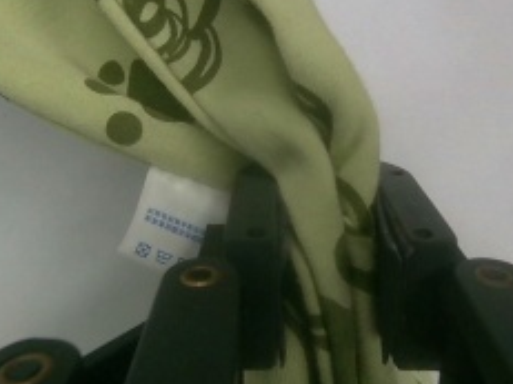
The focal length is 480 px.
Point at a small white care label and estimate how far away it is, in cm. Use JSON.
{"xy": [180, 207], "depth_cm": 11.3}
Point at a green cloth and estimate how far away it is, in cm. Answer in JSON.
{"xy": [127, 14], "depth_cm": 8.4}
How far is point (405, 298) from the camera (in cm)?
7.8
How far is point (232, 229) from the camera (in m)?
0.080
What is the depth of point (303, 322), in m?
0.090
